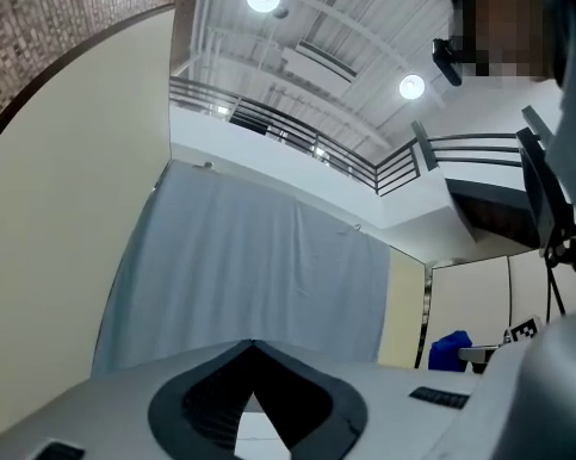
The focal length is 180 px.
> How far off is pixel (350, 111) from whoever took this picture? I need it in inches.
126.5in
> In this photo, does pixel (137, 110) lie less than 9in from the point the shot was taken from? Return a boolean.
False
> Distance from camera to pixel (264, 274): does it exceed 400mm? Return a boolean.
True
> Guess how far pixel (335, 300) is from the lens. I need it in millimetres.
1201mm
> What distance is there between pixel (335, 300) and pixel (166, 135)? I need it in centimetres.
148.9cm
